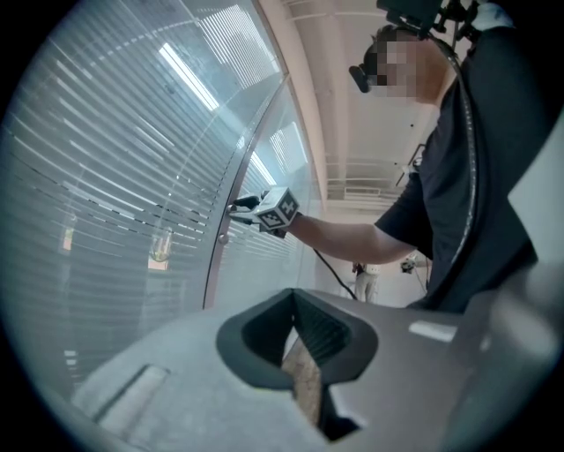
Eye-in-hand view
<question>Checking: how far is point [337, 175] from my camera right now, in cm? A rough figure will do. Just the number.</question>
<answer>318</answer>
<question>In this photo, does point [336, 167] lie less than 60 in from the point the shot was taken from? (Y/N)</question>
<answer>N</answer>
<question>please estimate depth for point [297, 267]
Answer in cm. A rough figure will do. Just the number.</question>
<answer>126</answer>
